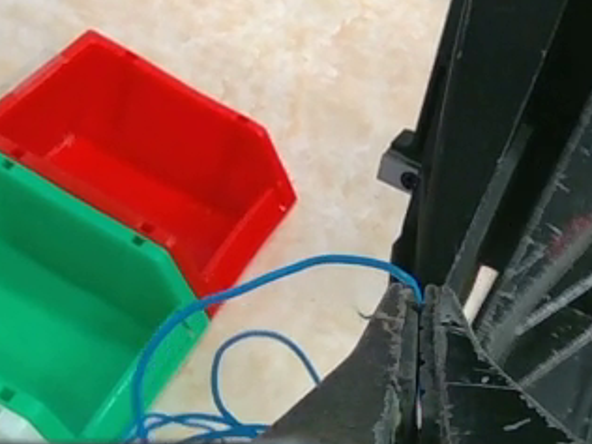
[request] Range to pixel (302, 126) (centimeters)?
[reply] Maybe 68.1 cm.
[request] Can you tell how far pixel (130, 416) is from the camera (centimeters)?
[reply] I'd say 48.6 cm.
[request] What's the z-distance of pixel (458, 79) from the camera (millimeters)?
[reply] It's 163 mm away.
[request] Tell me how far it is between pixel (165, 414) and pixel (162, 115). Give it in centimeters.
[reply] Just about 20.5 cm.
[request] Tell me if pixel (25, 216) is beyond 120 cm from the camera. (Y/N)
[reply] N
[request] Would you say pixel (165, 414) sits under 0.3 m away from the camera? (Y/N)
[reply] N
